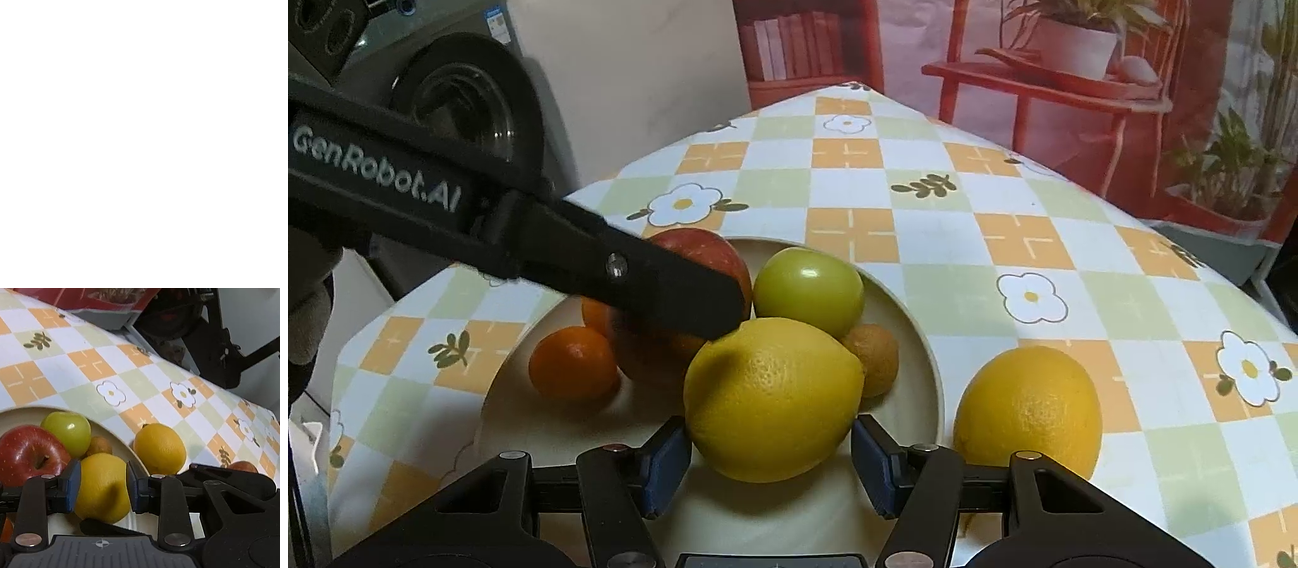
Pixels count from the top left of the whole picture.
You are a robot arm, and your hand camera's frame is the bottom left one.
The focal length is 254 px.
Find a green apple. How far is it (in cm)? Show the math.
Location: (69, 432)
Edge pixels: (52, 412), (88, 447)
Apparent span = √((88 - 52)² + (447 - 412)²) = 50 px
Real span ≈ 4.4 cm
Distance = focal length · real span / apparent span = 254 · 4.4 / 50 = 22.4 cm
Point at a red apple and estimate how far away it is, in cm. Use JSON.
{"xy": [27, 454], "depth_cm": 16.0}
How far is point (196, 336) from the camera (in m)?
1.28
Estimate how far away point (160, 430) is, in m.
0.26
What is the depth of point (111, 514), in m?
0.17
